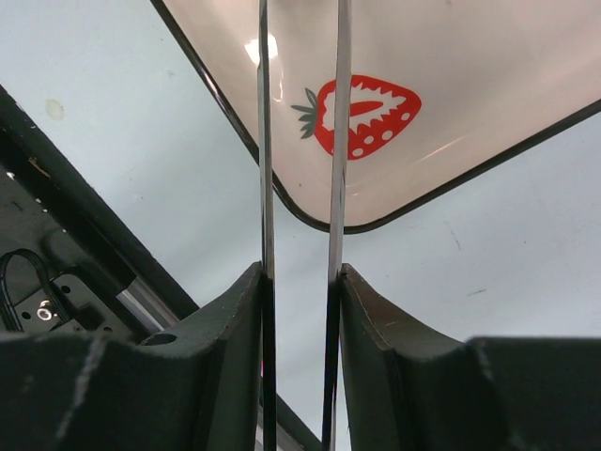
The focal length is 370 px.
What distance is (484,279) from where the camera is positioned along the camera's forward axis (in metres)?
0.250

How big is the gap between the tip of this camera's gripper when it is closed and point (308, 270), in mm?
101

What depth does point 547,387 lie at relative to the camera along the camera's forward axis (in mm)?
31

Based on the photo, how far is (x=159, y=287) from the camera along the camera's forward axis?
274 millimetres

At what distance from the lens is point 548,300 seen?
0.255 metres

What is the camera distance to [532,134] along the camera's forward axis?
199 mm

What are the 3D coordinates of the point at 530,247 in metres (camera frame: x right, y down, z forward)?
(0.148, 0.013, 0.239)

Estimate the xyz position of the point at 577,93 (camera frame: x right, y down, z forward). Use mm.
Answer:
(149, -73, 198)

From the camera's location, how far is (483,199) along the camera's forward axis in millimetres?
227

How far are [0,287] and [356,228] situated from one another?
23.4 cm

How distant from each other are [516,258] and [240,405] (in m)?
0.219

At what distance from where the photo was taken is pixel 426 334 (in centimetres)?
7.8

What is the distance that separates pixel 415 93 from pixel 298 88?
0.065 m

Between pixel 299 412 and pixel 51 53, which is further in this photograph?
pixel 299 412

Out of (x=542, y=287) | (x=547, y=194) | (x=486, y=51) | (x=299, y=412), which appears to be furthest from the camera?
(x=299, y=412)

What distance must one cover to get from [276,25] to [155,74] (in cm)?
7.2

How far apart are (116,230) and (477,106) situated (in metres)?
0.243

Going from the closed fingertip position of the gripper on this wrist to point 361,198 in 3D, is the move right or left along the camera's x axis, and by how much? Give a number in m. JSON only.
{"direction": "right", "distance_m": 0.035}

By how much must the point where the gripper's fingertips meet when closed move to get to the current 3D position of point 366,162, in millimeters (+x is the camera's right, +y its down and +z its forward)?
(38, -56, 67)

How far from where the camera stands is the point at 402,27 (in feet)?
0.620

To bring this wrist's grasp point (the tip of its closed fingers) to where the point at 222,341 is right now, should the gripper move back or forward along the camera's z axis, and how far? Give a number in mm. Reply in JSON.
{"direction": "back", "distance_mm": 76}

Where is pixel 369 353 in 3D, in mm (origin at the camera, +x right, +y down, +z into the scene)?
(14, 28, 81)

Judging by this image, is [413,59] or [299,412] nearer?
[413,59]

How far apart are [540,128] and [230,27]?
0.176m

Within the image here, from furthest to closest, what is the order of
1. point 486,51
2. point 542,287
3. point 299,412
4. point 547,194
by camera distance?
1. point 299,412
2. point 542,287
3. point 547,194
4. point 486,51

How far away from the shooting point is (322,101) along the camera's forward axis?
20.4 cm

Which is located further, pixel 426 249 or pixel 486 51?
pixel 426 249
